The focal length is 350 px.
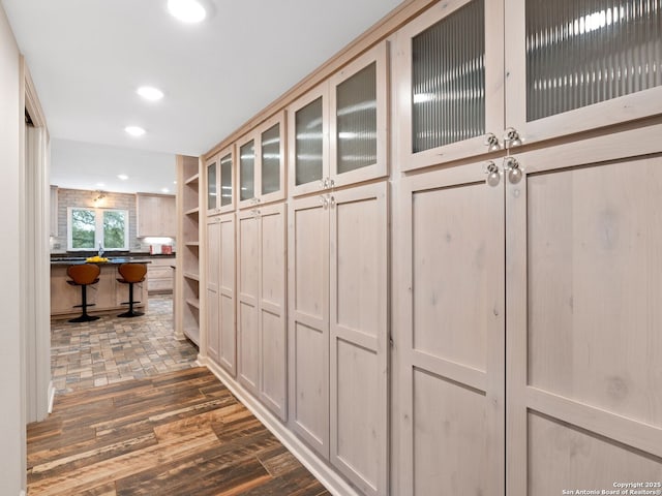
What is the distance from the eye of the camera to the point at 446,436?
50.9 inches

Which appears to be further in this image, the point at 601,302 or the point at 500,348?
the point at 500,348

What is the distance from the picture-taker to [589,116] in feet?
3.00

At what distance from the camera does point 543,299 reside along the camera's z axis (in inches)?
40.1

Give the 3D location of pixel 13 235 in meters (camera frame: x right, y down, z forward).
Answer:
(-1.44, -0.06, 1.60)

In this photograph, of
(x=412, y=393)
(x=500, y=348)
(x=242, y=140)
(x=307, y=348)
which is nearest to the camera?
(x=500, y=348)

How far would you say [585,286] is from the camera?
938 mm

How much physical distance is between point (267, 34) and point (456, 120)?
97 cm

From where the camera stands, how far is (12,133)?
158cm

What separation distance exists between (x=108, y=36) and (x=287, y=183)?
1.13m

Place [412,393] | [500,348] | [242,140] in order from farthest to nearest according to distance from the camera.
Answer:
[242,140]
[412,393]
[500,348]

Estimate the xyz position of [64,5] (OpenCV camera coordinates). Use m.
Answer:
(-1.07, -0.98, 1.42)

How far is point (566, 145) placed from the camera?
967 mm

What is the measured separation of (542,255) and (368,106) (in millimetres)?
1019

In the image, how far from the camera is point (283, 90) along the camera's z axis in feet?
7.26

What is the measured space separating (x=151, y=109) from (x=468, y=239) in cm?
238

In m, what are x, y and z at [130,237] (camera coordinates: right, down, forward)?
(-5.09, -0.28, 9.00)

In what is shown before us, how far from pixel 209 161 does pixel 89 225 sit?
671 centimetres

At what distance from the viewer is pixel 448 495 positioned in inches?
50.7

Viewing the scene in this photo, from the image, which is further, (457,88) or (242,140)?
(242,140)

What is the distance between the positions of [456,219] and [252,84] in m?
1.55

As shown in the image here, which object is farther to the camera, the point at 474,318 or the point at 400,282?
the point at 400,282

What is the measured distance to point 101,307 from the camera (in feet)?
20.0
